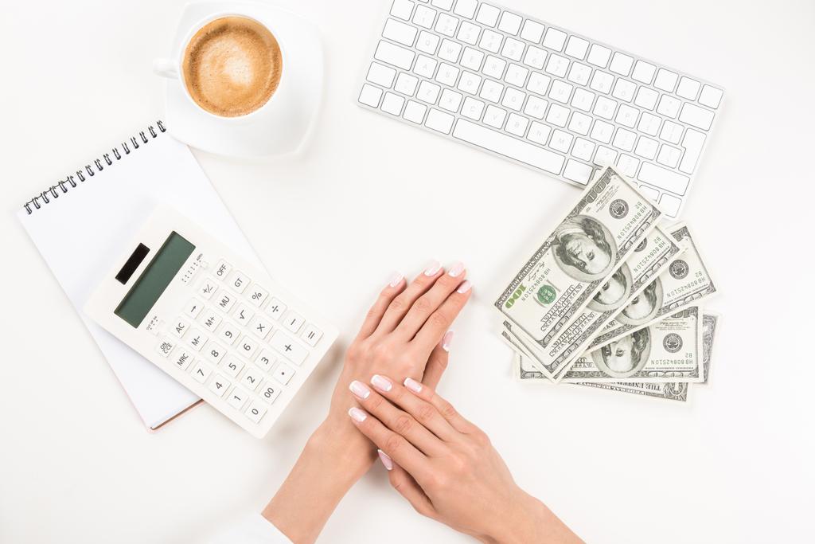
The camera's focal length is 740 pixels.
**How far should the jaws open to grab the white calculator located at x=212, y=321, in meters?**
Something like 0.110 meters.

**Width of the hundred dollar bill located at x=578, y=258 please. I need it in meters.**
About 0.059 meters.

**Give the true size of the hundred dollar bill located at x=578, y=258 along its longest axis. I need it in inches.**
Roughly 6.1 inches.

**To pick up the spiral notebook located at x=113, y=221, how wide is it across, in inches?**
Looks like 6.8 inches.

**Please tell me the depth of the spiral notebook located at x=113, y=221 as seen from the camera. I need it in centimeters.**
60.7 centimeters from the camera.

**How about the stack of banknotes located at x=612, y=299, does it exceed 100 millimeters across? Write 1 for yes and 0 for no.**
1

